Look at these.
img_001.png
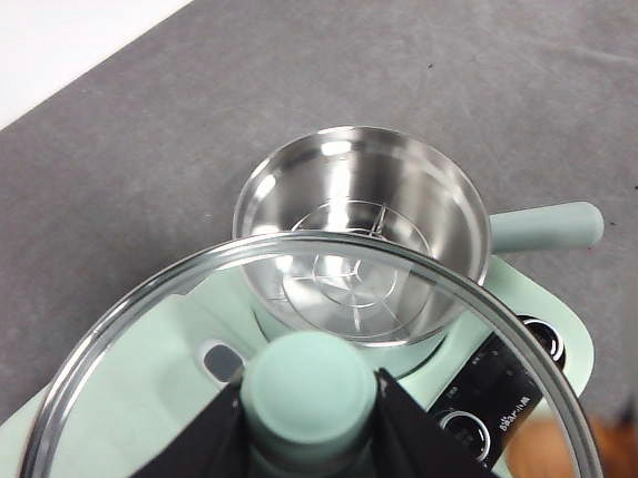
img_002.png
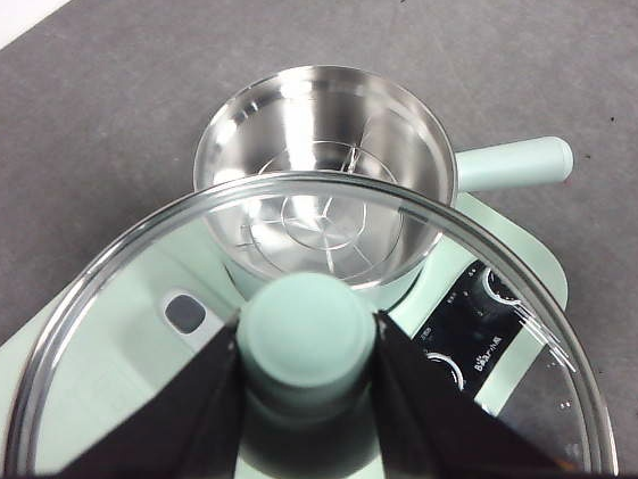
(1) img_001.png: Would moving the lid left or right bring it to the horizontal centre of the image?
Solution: right
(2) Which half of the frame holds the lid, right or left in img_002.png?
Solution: left
